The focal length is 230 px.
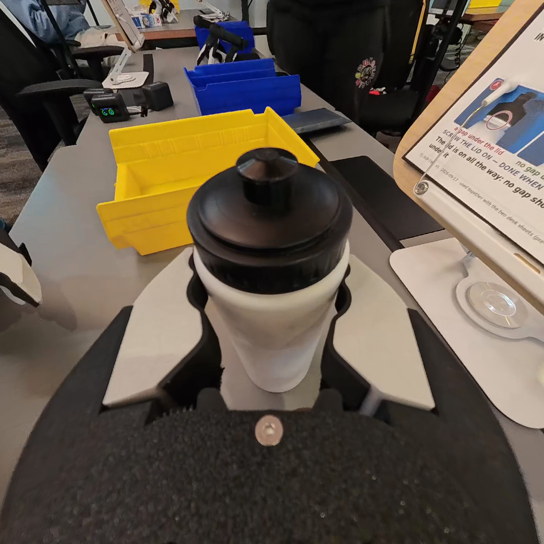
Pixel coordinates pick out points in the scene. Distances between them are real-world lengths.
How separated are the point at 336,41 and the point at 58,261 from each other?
3.147 ft

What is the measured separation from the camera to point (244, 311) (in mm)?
93

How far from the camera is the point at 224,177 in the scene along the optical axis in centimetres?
9.3

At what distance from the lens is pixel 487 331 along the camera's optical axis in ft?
0.862

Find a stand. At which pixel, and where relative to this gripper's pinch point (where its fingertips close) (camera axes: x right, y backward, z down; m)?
(466, 223), offset (0.154, -0.038, -0.028)

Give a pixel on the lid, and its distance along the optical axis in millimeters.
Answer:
(269,223), 75 millimeters

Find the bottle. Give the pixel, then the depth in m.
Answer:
(273, 332), 0.105 m

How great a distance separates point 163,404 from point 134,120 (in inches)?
34.94

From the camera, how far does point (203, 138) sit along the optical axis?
42.7 centimetres

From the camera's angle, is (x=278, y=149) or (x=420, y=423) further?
(x=278, y=149)

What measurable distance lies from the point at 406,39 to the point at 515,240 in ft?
5.958

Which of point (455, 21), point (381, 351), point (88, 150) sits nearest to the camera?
point (381, 351)

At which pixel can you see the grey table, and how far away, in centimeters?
(73, 294), 30.5 centimeters

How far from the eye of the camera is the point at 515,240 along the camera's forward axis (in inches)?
6.60

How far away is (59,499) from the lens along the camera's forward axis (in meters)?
0.043

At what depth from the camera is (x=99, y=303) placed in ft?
0.972

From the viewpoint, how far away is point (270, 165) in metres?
0.076

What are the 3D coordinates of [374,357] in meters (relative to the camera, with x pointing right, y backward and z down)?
(0.031, -0.069, 0.026)

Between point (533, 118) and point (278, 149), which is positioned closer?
point (278, 149)

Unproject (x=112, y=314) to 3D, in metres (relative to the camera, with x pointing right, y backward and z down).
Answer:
(-0.200, -0.287, 0.053)

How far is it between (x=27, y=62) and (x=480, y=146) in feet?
4.957

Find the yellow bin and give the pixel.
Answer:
(191, 182)
